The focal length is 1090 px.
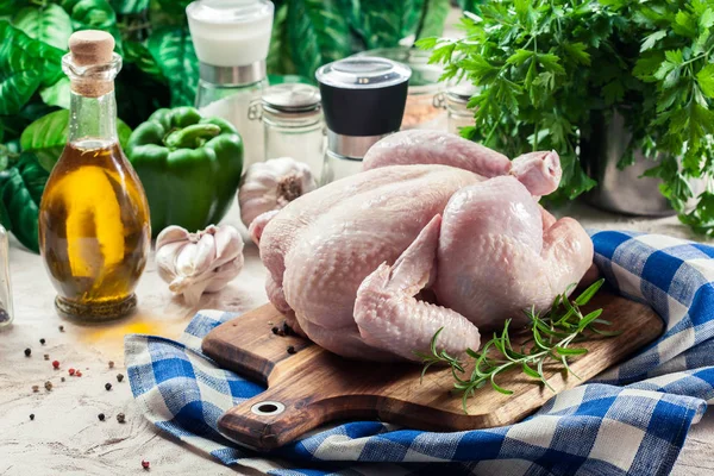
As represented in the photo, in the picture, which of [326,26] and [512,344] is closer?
[512,344]

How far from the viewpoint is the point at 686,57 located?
6.56 ft

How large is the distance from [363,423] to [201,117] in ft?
3.50

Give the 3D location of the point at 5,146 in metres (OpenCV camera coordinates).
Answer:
(-0.80, -0.21, 2.50)

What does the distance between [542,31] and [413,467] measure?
93 cm

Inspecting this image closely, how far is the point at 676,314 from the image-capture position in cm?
179

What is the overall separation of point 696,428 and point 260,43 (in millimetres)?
1400

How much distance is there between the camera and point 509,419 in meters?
1.55

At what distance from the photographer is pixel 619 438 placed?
1.45m

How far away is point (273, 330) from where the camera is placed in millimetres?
1823

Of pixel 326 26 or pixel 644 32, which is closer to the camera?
pixel 644 32

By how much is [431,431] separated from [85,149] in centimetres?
81

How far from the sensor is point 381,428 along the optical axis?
1.59 metres

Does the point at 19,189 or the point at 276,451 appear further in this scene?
the point at 19,189

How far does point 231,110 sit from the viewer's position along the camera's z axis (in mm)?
2590

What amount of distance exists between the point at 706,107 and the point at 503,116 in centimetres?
43

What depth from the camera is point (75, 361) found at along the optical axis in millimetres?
1885

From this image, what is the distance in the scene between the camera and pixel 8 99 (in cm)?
260

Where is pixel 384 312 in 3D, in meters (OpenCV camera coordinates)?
(0.04, 0.11, 1.55)

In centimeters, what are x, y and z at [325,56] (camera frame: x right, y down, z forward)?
(-9, -52, 312)

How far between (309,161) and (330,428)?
1.06 metres

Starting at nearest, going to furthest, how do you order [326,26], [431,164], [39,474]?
[39,474] → [431,164] → [326,26]

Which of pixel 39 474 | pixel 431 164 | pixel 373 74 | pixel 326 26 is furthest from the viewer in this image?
pixel 326 26
